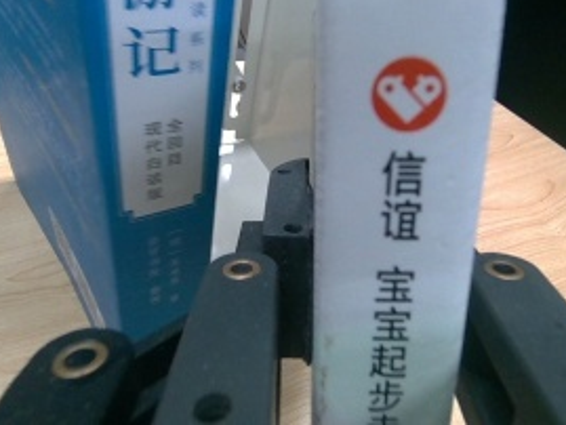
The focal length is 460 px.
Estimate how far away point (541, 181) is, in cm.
37.4
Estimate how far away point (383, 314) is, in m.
0.060
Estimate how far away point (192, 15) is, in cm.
8.4
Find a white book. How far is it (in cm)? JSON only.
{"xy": [409, 26], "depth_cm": 4.8}
